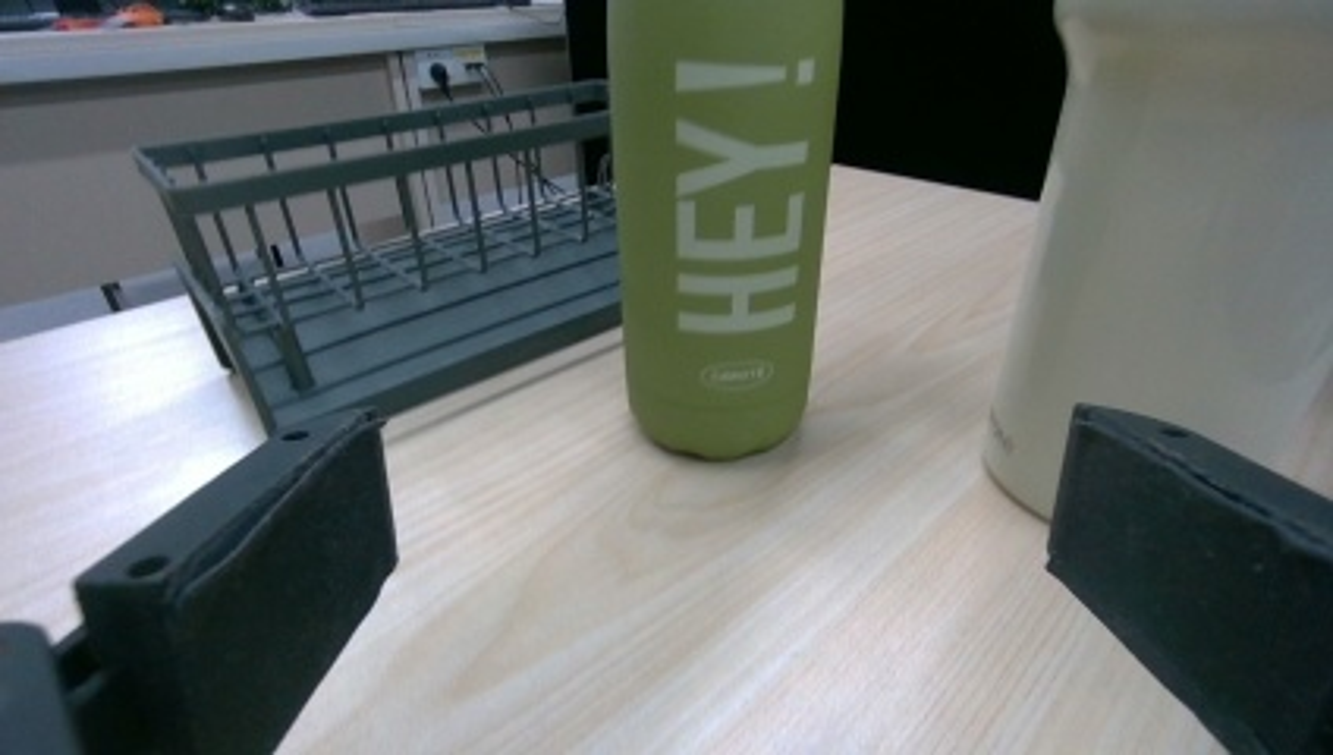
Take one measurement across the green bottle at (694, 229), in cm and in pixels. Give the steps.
Physical size ≈ 6.3 cm
Edge pixels: (620, 229), (822, 229)
Size in pixels = 822 - 620 = 202 px
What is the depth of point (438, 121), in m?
0.342
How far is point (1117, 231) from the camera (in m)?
0.174
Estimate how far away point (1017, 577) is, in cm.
19.8
